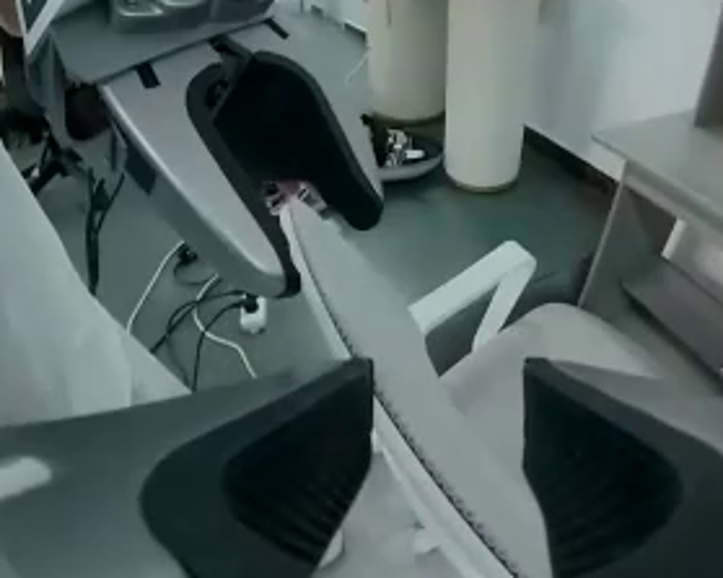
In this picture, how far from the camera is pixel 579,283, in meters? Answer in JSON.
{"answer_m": 1.054}
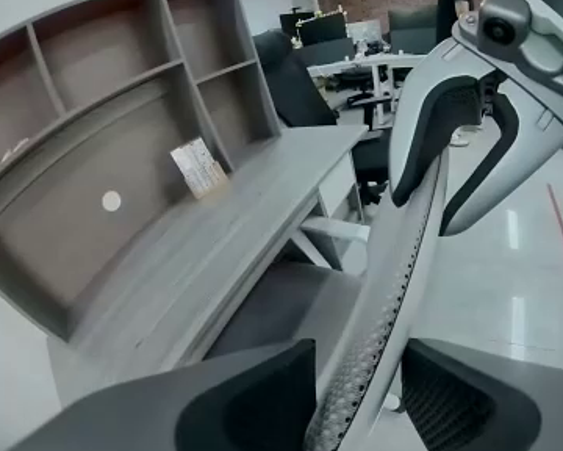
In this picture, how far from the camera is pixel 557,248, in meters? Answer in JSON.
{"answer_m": 0.660}
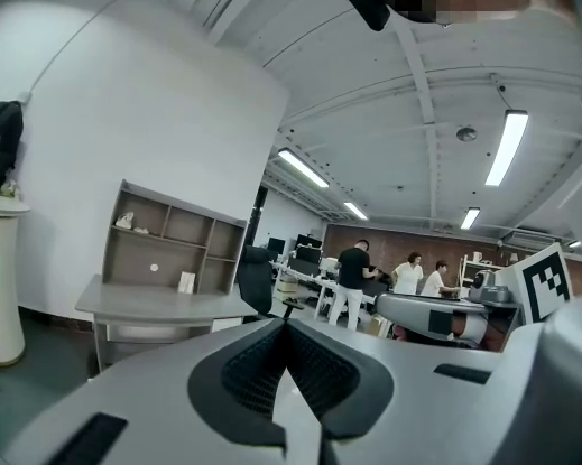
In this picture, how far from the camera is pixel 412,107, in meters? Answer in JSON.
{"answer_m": 1.345}
